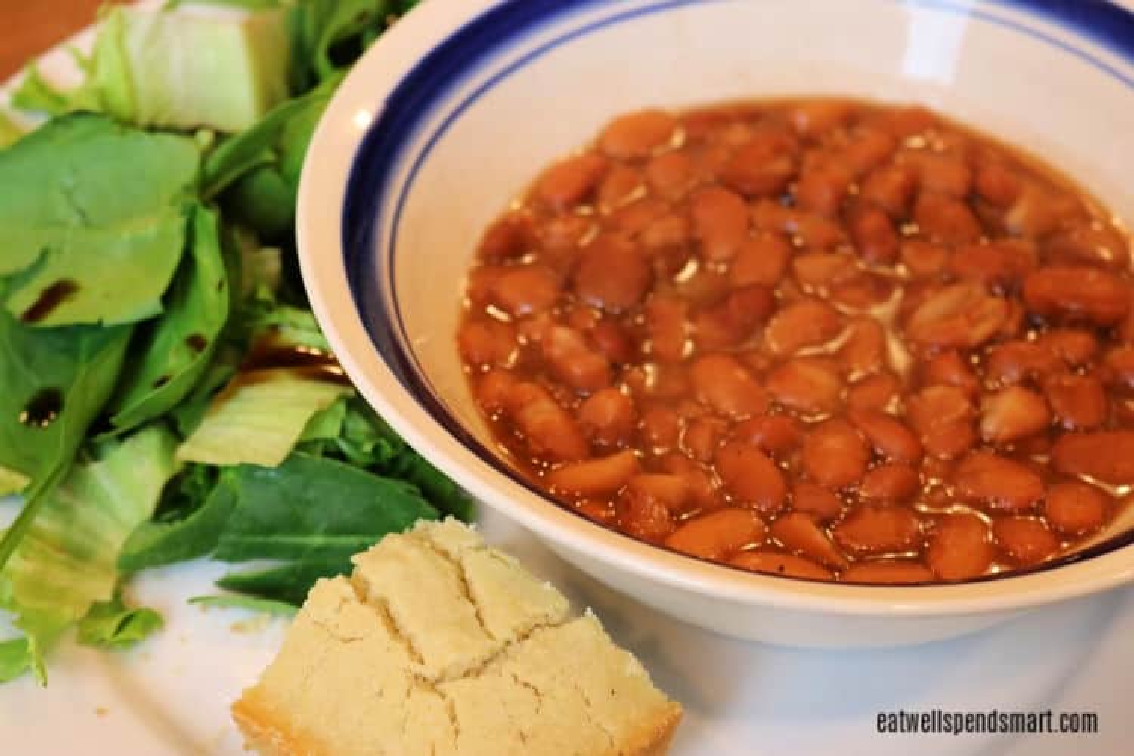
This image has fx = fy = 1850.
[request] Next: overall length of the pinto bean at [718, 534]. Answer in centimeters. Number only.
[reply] 1.6
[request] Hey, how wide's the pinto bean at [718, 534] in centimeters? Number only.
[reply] 0.8
